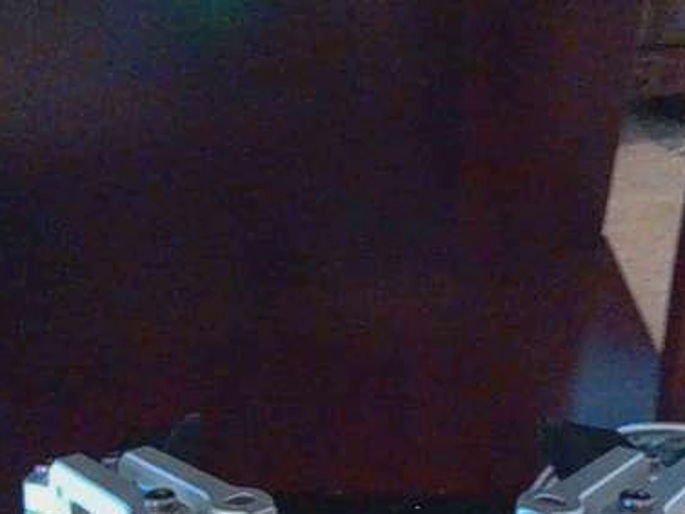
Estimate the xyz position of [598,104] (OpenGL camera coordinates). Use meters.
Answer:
(0.293, 0.175, -0.816)

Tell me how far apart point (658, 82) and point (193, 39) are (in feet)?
2.755

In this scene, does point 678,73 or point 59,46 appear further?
point 678,73

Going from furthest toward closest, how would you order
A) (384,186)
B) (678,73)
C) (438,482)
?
(678,73) > (384,186) > (438,482)

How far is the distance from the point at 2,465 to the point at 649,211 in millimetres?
941

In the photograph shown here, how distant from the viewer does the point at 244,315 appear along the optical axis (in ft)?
2.905

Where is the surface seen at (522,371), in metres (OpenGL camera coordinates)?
(0.198, -0.126, -0.784)

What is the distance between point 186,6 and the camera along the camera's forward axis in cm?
73.7

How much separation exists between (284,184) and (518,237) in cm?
30.8

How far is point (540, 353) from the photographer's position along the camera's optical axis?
31.65 inches

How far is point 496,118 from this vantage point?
2.697 ft

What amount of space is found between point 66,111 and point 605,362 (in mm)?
666

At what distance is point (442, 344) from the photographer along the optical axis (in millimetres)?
825

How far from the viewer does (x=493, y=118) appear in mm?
822

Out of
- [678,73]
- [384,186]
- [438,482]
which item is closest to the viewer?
[438,482]

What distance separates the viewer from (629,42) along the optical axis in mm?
765

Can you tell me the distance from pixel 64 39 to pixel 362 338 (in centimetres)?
46.7

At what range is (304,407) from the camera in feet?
2.516

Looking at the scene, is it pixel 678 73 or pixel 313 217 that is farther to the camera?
pixel 678 73

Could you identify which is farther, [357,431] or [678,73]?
[678,73]

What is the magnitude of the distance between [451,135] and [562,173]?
151 millimetres

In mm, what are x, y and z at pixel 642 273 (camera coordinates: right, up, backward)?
(407, -22, -965)

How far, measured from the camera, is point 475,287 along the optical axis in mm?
895
